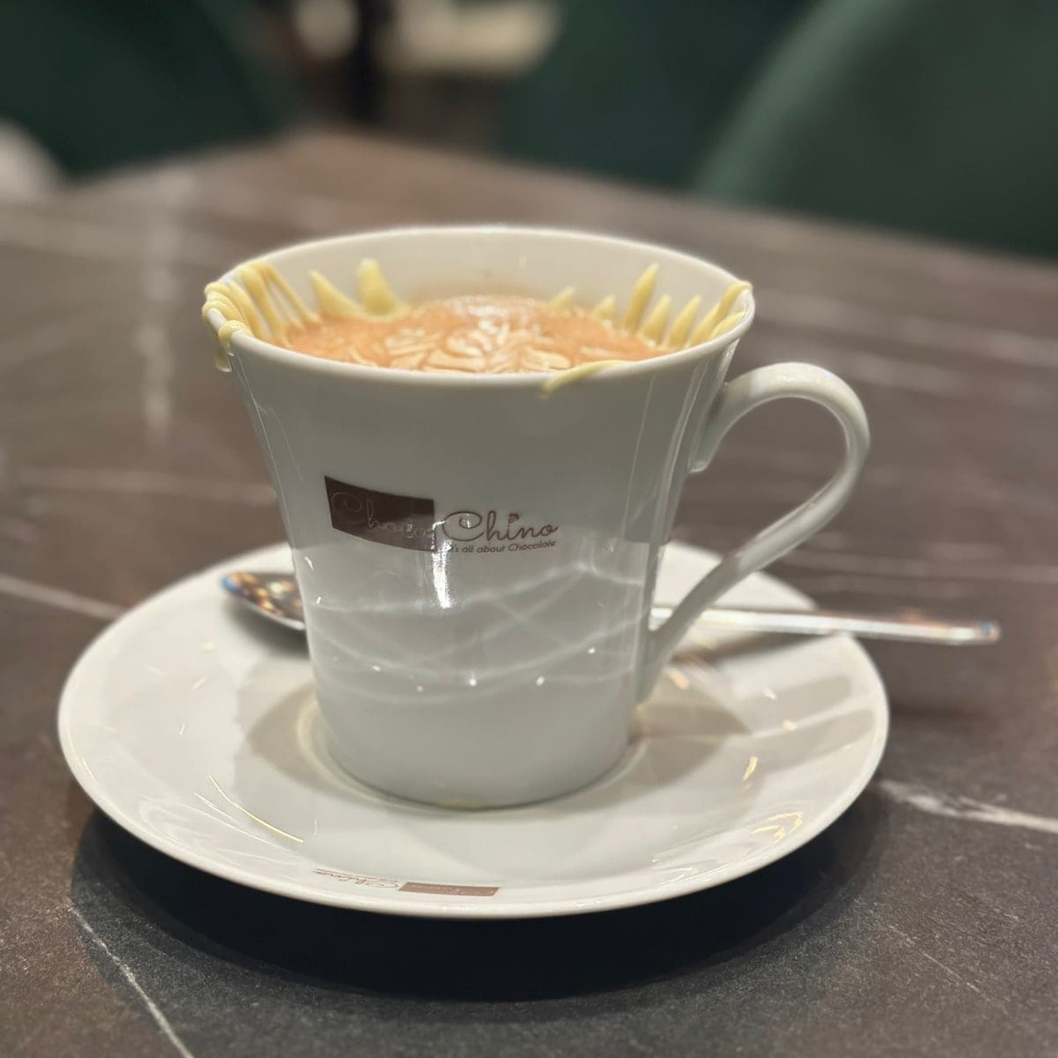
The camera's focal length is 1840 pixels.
Operator: Is the mug handle near 790,523 nearer than 66 centimetres to the camera or not?
Robot: Yes
Operator: Hey, which is nearer the camera, the white saucer near 345,842 or the metal spoon near 739,618?
Robot: The white saucer
Operator: Could you estimate how far the point at 882,510 is from the camera? In centimeters, please.
Robot: Approx. 49.2 centimetres
Operator: Which is further into the scene, the cup rim near 477,380 or the point at 655,644?
Robot: The point at 655,644
